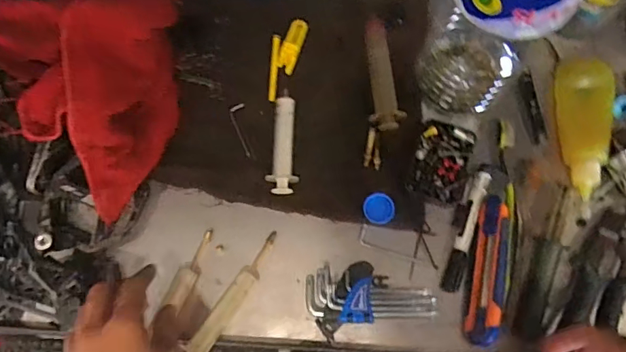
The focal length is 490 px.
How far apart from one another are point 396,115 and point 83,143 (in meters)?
0.331

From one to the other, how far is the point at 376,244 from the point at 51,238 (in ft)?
1.090

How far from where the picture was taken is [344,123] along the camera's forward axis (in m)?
0.554

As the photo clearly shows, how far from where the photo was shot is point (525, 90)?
556 mm

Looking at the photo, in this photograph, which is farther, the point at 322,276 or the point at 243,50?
the point at 243,50

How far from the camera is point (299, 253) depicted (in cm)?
52.8

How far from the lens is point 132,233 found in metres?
0.540

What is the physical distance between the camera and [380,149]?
544mm

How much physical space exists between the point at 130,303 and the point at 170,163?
19.5 centimetres

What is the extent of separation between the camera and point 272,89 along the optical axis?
0.568 m

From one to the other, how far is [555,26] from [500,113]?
0.201 metres

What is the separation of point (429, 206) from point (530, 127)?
0.145 metres

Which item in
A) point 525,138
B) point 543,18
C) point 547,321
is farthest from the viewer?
point 525,138

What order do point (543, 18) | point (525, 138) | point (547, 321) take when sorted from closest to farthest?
point (543, 18), point (547, 321), point (525, 138)

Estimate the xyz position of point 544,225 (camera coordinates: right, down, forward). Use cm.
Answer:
(24.2, 5.1, 51.5)

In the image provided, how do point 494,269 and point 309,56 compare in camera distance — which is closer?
point 494,269

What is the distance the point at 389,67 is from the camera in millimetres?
560

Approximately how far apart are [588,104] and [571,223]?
13.2cm

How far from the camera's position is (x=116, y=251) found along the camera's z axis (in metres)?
0.539

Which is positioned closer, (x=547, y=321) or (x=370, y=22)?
(x=547, y=321)

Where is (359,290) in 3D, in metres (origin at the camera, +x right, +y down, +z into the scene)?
(0.047, 0.116, 0.498)

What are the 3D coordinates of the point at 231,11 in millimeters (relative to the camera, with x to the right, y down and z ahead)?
(-97, -196, 588)

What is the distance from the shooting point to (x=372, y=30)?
1.867 ft
